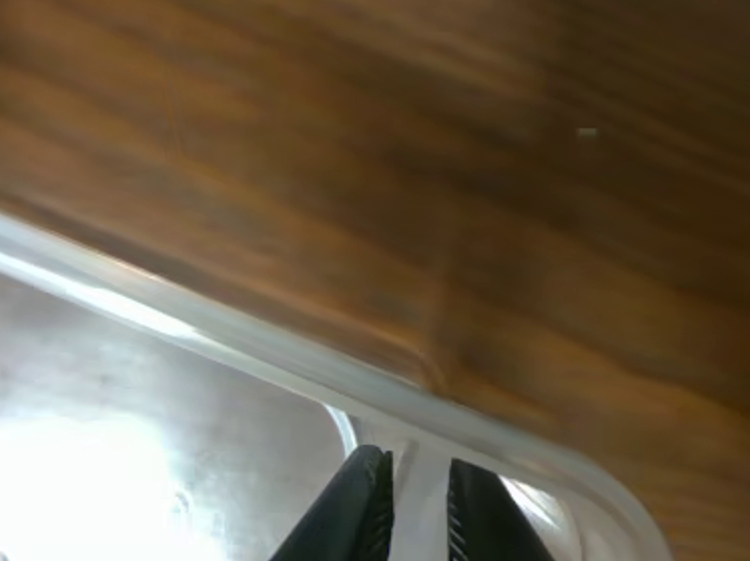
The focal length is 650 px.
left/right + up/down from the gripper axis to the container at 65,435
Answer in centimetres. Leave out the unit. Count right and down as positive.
-8.5, 3.3
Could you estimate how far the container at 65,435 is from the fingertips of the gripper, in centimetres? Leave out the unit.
10.5
